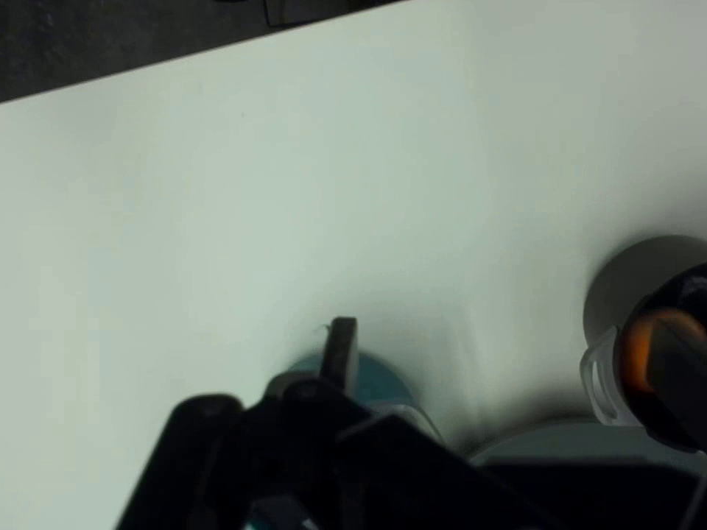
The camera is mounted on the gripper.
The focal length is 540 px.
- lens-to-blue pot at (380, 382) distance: 14.1 in
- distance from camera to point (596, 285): 13.5 in
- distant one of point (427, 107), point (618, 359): point (427, 107)
